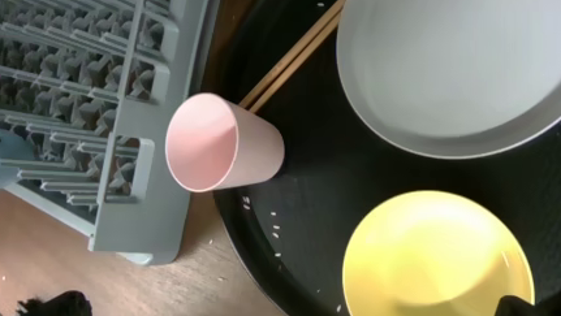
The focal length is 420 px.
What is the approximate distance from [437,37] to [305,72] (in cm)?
11.9

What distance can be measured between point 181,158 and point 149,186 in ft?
0.271

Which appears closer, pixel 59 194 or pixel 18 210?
pixel 59 194

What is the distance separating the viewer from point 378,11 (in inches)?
13.81

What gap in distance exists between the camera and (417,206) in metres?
0.290

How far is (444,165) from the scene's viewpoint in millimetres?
315

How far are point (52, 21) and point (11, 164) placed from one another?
0.709 ft

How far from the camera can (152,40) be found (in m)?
0.389

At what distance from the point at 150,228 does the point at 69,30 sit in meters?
0.327

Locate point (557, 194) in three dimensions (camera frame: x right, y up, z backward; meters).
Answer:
(0.184, -0.024, -0.273)

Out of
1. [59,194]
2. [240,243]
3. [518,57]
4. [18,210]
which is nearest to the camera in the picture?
[518,57]

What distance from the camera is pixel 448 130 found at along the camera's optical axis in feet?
1.029

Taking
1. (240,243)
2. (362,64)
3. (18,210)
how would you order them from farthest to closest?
(18,210) > (240,243) > (362,64)

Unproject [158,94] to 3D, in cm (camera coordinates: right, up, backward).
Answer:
(-11.6, 6.1, -40.4)

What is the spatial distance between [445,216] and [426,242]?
3.0 centimetres

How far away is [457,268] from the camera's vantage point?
0.971 feet

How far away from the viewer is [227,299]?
16.54 inches

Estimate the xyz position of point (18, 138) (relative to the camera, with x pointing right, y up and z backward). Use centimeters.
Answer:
(-36.4, 2.7, -59.3)

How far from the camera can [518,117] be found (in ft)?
0.948

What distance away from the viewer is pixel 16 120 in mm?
581

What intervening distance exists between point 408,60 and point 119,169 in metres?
0.273

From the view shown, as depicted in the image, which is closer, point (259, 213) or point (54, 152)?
point (259, 213)
